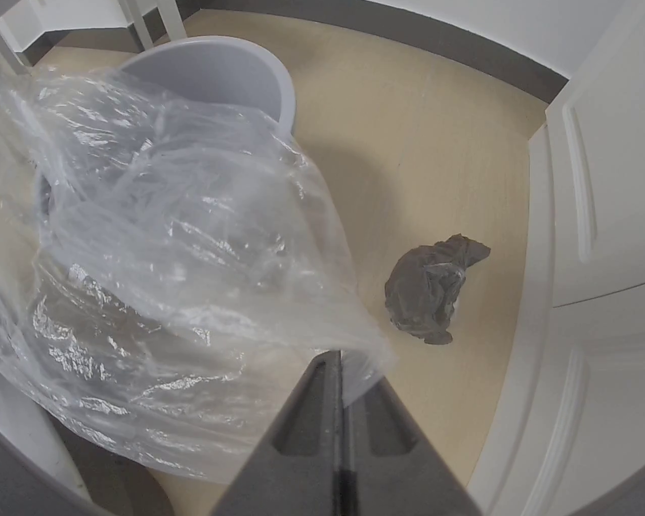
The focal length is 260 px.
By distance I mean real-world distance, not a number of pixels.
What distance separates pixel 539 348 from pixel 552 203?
0.223 metres

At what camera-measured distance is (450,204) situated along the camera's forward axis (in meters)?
0.397

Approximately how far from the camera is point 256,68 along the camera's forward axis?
18.6cm

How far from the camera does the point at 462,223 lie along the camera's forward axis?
1.268ft

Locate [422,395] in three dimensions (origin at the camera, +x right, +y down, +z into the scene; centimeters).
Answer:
(13.0, 18.7, 32.1)

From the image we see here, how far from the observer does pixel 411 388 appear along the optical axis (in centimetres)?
32.4

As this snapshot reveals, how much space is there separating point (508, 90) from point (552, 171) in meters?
0.334

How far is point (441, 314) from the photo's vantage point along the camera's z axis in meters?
0.204

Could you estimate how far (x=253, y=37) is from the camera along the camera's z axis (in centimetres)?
53.2

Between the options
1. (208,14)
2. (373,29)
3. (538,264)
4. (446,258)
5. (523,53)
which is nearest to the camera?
(446,258)

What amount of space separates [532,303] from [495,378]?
0.396 ft

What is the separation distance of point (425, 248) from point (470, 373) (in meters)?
0.215

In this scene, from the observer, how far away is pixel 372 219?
0.389 metres

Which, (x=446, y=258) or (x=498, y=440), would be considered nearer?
(x=446, y=258)

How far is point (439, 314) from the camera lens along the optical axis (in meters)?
0.204

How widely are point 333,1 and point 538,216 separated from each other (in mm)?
699

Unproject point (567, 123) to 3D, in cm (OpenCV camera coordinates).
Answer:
(40.3, -20.7, 28.5)

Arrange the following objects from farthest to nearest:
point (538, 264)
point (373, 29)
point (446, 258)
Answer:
1. point (373, 29)
2. point (538, 264)
3. point (446, 258)

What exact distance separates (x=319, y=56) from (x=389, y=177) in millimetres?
369

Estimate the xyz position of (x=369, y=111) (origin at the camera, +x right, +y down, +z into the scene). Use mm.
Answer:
(90, -283, 453)

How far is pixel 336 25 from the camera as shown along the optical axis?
0.541m

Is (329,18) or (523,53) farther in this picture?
(329,18)

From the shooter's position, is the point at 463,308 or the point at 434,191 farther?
the point at 434,191
